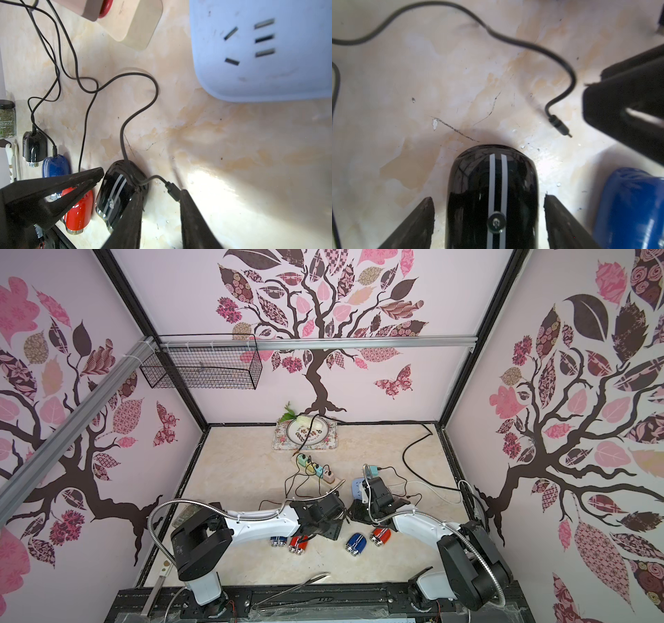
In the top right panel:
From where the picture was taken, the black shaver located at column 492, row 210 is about 3 in away.
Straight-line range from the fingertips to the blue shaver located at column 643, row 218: 4 in.
